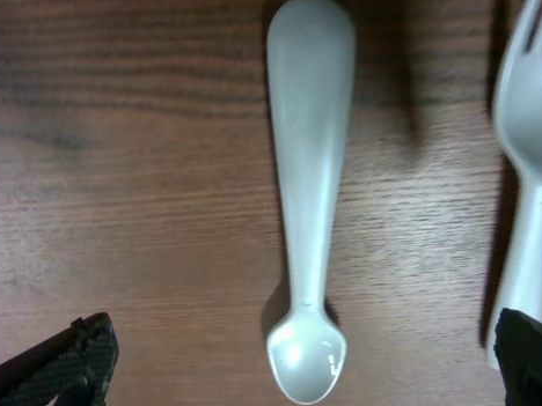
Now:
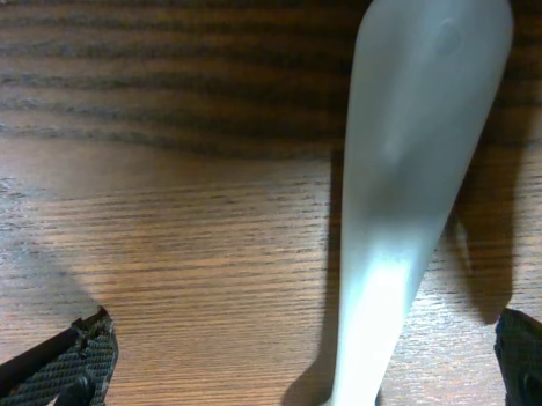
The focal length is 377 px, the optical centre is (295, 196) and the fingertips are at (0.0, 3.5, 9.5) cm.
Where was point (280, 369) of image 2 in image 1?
[256, 287]
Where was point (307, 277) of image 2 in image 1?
[265, 205]
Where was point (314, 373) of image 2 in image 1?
[281, 290]
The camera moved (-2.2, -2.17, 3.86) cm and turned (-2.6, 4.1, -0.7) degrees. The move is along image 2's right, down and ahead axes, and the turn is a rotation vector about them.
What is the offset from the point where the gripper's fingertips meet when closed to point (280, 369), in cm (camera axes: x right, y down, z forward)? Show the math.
Same point in image 1: (256, 287)
Lens distortion: small
With the camera's turn undone = (256, 287) rotated by (2.6, -4.1, 0.7) degrees = (228, 269)
Parallax in y = 269 − 369 = -100 px
Pixels from centre = 269 − 196 = 73 px
Depth = (focal length × move down − pixels from centre × move ahead) / parallax = (377 × (-2.17) − 73 × 3.86) / (-100) = (-818.09 − 281.78) / (-100) = -1099.87 / (-100) = 11.0 cm
Right of the camera = (x − centre x) × depth / focal length = (280 − 295) × 11.0 / 377 = -0.4 cm
Down from the camera = (y − centre y) × depth / focal length = (369 − 196) × 11.0 / 377 = 5.0 cm
From the fingertips = (right, down, depth) − fingertips = (-0.4, 5.0, 11.0) − (0.0, 3.5, 9.5) = (-0.4, 1.5, 1.5) cm
Would the fingertips close on that exact spot? no
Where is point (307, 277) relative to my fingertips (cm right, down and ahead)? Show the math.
Same point in image 1: (265, 205)
Lens distortion: small
With the camera's turn undone = (265, 205) rotated by (2.6, -4.1, 0.7) degrees = (238, 187)
Parallax in y = 187 − 277 = -90 px
Pixels from centre = 187 − 196 = -9 px
Depth = (focal length × move down − pixels from centre × move ahead) / parallax = (377 × (-2.17) − (-9) × 3.86) / (-90) = (-818.09 − (-34.74)) / (-90) = -783.35 / (-90) = 8.7 cm
Right of the camera = (x − centre x) × depth / focal length = (307 − 295) × 8.7 / 377 = 0.3 cm
Down from the camera = (y − centre y) × depth / focal length = (277 − 196) × 8.7 / 377 = 1.9 cm
From the fingertips = (right, down, depth) − fingertips = (0.3, 1.9, 8.7) − (0.0, 3.5, 9.5) = (0.3, -1.6, -0.8) cm
Would the fingertips close on that exact spot? maybe
